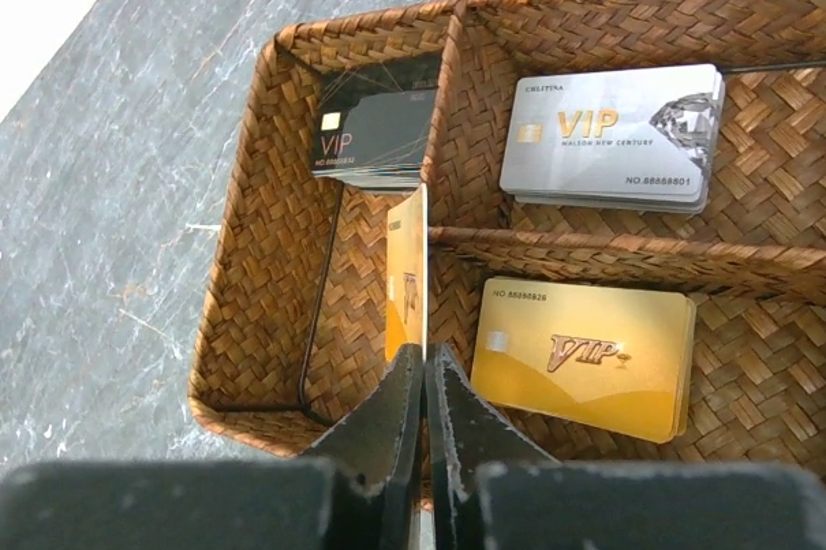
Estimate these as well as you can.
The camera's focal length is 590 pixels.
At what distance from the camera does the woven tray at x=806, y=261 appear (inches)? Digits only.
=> 6.1
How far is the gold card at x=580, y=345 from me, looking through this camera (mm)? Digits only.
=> 238
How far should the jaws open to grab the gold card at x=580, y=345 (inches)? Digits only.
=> 2.1
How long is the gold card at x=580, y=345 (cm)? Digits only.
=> 8.7
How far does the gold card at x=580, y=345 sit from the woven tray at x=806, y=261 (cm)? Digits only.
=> 9.7
